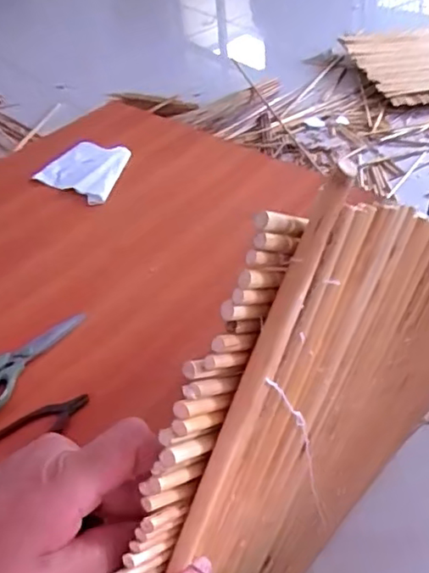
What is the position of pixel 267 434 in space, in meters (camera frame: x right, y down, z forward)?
(0.025, 0.071, 0.281)

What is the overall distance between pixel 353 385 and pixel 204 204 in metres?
0.706

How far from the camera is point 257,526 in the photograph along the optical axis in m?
0.338

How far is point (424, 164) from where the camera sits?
1.486m

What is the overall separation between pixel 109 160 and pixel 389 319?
89.3 cm

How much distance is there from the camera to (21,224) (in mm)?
1029

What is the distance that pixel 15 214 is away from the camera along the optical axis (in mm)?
1057

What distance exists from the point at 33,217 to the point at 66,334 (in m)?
0.324

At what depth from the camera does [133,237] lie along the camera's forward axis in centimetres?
95.2

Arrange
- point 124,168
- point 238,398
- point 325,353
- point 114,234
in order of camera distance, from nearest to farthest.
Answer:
point 238,398
point 325,353
point 114,234
point 124,168

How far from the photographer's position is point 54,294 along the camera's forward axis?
2.873 ft

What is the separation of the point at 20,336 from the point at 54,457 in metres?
0.575

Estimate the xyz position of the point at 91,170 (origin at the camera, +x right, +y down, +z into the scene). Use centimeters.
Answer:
(-23.9, -22.5, 113.5)

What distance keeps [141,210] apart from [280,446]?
78.1 cm

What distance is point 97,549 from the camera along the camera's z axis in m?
0.260

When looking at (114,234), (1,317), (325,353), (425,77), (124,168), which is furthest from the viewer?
(425,77)

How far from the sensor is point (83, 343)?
0.804 m

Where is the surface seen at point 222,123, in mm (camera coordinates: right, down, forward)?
(25, -507, 1791)

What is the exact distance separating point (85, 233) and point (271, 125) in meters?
0.958

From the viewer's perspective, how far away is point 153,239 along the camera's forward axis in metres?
0.938

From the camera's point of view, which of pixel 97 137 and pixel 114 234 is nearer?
pixel 114 234

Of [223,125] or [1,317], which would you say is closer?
[1,317]
